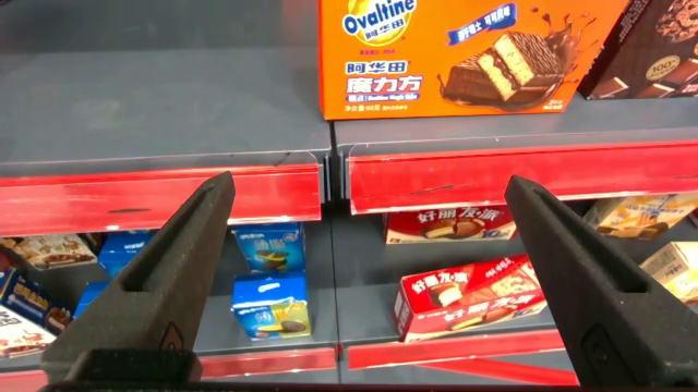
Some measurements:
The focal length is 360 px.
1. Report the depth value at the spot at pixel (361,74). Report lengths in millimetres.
approximately 222 mm
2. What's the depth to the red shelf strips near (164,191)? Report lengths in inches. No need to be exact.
approximately 9 in
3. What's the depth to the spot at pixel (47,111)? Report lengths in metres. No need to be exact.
approximately 0.26 m
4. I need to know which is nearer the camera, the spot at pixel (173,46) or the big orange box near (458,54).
the big orange box near (458,54)
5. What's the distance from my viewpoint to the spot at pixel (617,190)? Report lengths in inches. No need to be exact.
approximately 10 in
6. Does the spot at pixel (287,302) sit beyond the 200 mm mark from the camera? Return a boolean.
true
